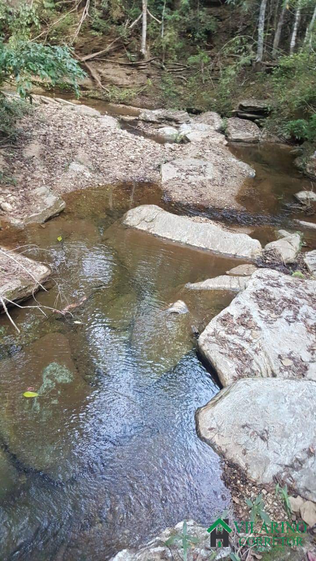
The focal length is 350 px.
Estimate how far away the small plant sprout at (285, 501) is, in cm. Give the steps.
Opposite edges: (281, 486), (288, 517)
Physical span ≈ 23.7 cm
Span in pixels = sqrt((288 - 281)^2 + (517 - 486)^2) = 32 px
Depth = focal length * physical span / span in pixels = 350 * 23.7 / 32 = 259.2 cm
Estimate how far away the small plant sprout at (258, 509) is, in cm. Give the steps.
Opposite edges: (258, 494), (269, 524)
Physical span ≈ 22.1 cm
Span in pixels = sqrt((269 - 258)^2 + (524 - 494)^2) = 32 px
Depth = focal length * physical span / span in pixels = 350 * 22.1 / 32 = 241.7 cm
